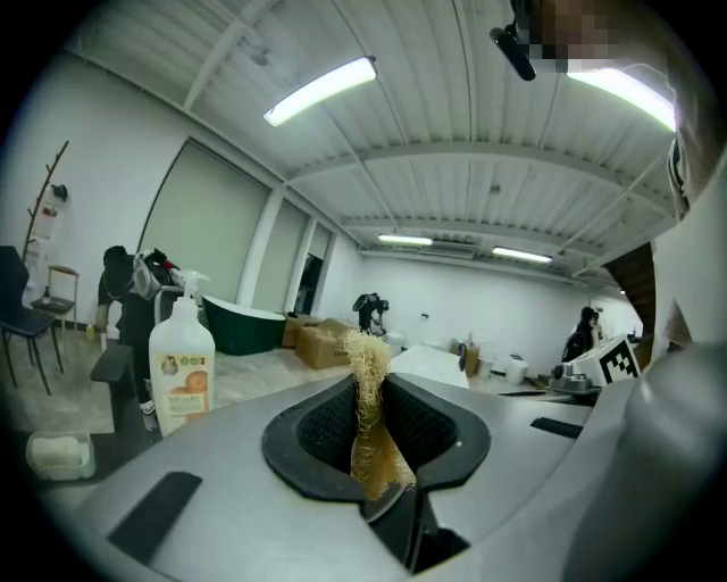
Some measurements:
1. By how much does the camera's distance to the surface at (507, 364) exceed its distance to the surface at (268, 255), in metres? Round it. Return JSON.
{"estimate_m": 0.5}
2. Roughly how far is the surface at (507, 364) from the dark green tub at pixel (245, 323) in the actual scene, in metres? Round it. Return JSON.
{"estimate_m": 5.2}
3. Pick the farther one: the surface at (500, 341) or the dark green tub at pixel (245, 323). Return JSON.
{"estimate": "surface at (500, 341)"}
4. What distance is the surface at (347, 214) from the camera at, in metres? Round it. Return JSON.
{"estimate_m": 3.8}
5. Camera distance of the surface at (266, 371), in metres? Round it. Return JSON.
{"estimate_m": 1.7}
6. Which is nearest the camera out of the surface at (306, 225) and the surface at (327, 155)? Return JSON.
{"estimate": "surface at (327, 155)"}
